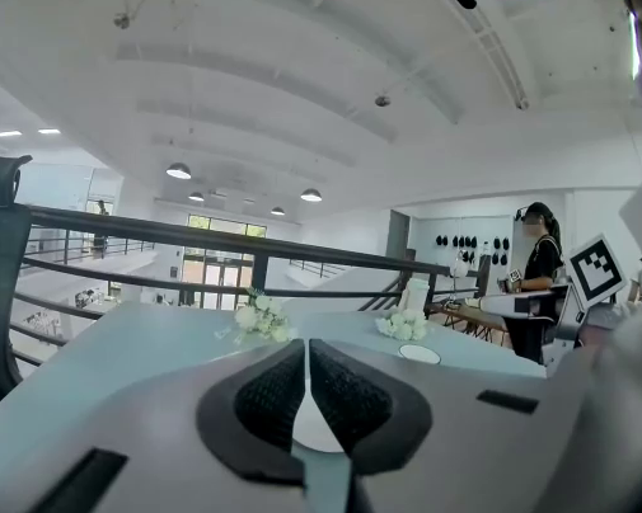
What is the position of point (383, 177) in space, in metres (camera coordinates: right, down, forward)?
(1.407, -1.750, 3.994)

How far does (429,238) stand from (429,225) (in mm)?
353

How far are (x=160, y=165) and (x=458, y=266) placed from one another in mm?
6550

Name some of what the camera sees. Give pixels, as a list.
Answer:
- person [534, 274]
- plate [315, 431]

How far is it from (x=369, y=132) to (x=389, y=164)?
811 mm

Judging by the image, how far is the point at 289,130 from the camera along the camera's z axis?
3.646 metres

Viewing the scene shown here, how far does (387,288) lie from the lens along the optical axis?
3264mm

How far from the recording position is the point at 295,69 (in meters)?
2.198

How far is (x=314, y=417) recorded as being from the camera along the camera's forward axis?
244 mm

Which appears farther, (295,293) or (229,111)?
(229,111)

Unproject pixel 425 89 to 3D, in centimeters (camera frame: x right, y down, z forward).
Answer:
(159.1, -240.6, 207.4)

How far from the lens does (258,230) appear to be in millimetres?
6413

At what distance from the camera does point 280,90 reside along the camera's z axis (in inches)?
102.66

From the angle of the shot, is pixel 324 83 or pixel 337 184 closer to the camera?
pixel 324 83

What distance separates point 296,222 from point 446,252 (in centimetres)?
480.6

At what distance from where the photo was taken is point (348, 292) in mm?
1056

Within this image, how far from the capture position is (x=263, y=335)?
47.2 centimetres

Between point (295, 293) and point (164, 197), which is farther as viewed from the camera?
point (164, 197)
